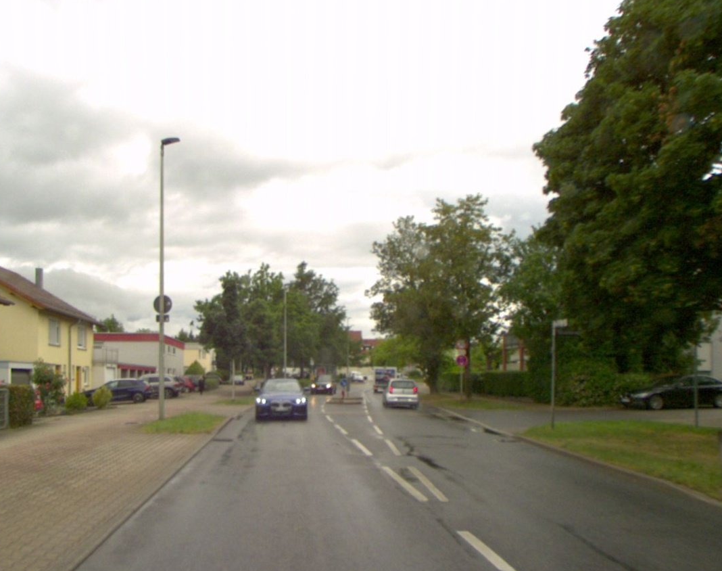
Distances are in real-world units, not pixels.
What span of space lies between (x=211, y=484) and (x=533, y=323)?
23.8 metres

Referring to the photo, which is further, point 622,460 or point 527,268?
point 527,268

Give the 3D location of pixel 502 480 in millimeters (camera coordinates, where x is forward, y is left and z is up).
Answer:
(9387, -2081, -2963)

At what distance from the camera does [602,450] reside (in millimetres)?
12199

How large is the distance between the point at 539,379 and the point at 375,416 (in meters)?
13.6

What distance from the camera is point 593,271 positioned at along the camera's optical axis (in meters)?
12.4

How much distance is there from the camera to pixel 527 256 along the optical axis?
32.0m

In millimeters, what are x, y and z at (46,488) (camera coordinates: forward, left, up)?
(7837, 4452, -2834)

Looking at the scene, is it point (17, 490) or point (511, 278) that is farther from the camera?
point (511, 278)

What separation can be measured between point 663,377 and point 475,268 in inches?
429

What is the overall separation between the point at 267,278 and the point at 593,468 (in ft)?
147

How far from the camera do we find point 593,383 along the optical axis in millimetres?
28914

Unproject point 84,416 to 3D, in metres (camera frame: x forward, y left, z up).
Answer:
(20.41, 9.96, -4.60)

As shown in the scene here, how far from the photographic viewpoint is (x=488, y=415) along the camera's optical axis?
74.7 feet

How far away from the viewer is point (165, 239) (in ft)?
61.9

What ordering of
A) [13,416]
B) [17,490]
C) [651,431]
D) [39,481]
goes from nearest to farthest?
[17,490]
[39,481]
[13,416]
[651,431]

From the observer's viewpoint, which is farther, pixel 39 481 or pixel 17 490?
pixel 39 481

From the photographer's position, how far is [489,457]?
39.3 ft

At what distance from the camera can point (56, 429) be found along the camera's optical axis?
15.6m

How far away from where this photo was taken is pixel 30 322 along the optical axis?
31150 mm

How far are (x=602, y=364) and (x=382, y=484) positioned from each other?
23.0m

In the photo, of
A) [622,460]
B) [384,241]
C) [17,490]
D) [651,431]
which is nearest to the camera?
[17,490]

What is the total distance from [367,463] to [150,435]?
6750 millimetres
